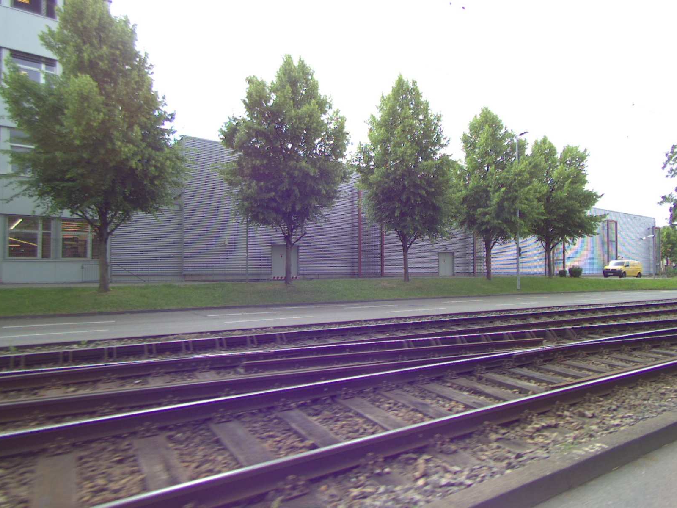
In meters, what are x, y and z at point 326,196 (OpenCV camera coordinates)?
(-0.72, -3.23, 24.23)

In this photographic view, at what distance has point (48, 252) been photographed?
2264 cm

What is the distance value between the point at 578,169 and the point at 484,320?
33469 millimetres

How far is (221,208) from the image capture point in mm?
28248

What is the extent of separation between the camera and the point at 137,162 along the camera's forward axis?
51.9 ft

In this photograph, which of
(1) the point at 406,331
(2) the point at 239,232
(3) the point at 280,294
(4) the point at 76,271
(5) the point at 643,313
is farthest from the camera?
(2) the point at 239,232

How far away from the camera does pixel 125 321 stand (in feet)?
39.5

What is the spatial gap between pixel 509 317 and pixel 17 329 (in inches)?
513

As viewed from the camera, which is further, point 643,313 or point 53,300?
point 53,300

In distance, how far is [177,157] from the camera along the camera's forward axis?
19804 mm

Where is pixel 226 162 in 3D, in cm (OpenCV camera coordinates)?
(-631, -494, 2314)

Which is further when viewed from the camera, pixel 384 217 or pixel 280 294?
pixel 384 217

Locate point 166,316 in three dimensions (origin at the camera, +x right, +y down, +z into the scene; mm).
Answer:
(-5691, 1987, 13480)

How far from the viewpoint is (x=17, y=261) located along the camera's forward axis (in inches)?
853

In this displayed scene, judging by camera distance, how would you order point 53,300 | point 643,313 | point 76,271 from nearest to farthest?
point 643,313 → point 53,300 → point 76,271

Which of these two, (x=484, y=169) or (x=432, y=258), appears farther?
(x=432, y=258)

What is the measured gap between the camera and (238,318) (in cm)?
1224

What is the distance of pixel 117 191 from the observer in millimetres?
17284

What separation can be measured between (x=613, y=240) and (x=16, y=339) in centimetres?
7119

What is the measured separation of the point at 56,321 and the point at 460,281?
24.7 m

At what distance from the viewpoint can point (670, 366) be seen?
598 centimetres

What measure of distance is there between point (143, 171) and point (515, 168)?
24423 millimetres

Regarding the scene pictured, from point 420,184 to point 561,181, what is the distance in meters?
17.2
